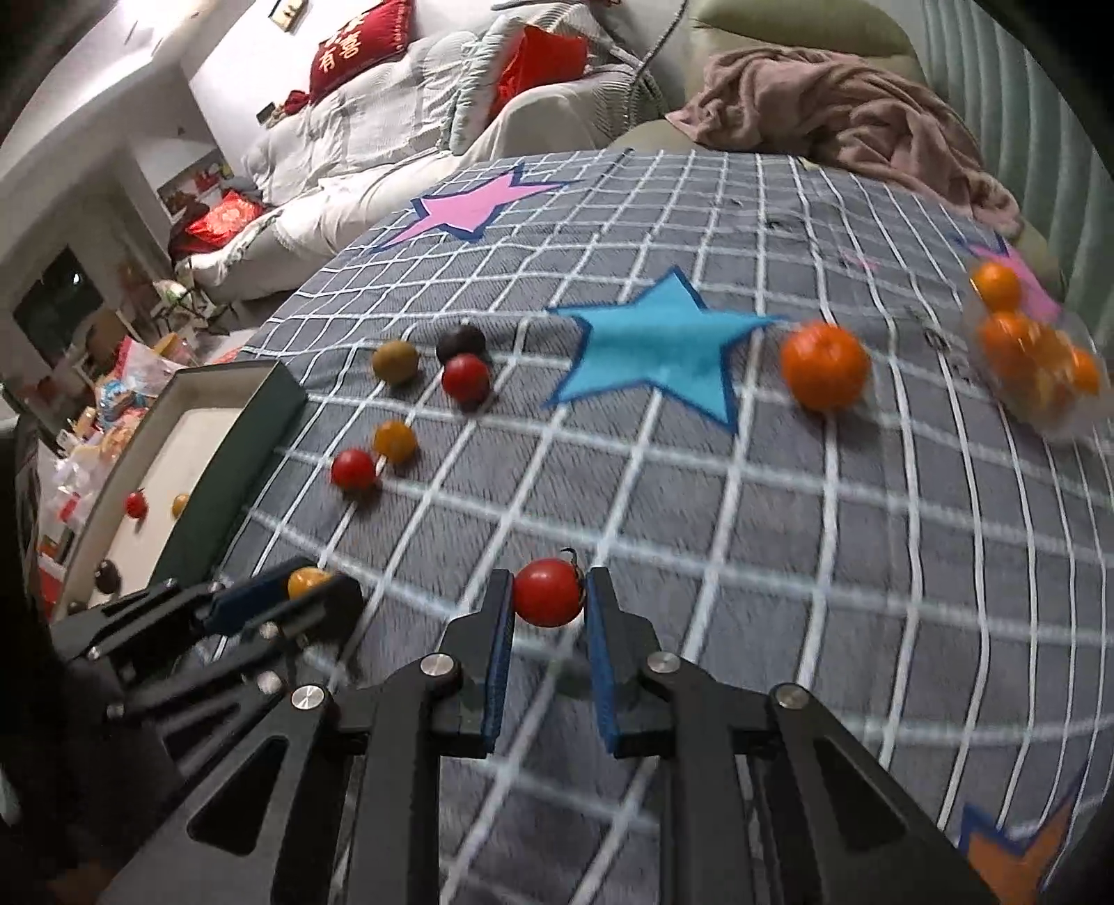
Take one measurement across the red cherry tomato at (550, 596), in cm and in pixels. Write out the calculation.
Physical size ~ 2.0 cm
Opposite edges: (536, 559), (561, 626)
Size in the image = sqrt((561 - 536)**2 + (626 - 559)**2) = 72 px
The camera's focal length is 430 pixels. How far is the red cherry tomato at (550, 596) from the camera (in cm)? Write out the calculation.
Distance from the camera = focal length * physical size / size in the image = 430 * 2.0 / 72 = 11.9 cm
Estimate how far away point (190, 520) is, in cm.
18.1
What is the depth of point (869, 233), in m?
0.227
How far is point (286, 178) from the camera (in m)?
1.643
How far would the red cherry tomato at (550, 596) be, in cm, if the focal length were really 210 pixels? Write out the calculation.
Distance from the camera = focal length * physical size / size in the image = 210 * 2.0 / 72 = 5.8 cm
